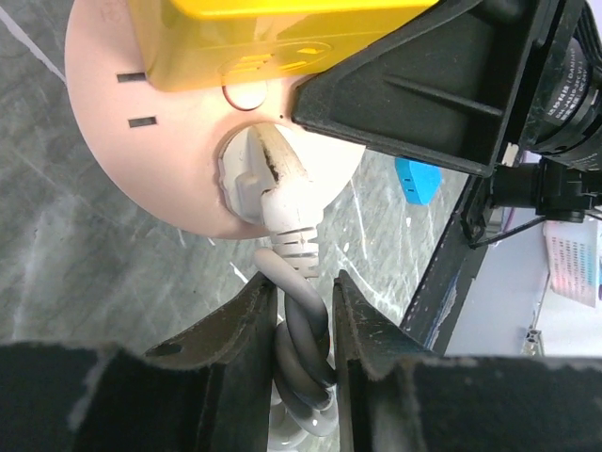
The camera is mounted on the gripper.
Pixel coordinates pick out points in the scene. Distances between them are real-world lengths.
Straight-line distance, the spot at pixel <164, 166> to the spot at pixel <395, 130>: 8.2 cm.
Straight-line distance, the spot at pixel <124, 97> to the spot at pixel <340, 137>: 7.0 cm.
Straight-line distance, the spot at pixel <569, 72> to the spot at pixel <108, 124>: 18.3 cm.
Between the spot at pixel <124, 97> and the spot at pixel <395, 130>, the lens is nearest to the spot at pixel <124, 97>.
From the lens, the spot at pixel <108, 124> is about 12.1 cm away.
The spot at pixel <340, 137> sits 14.6 cm from the camera.
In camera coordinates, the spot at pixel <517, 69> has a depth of 14.5 cm.
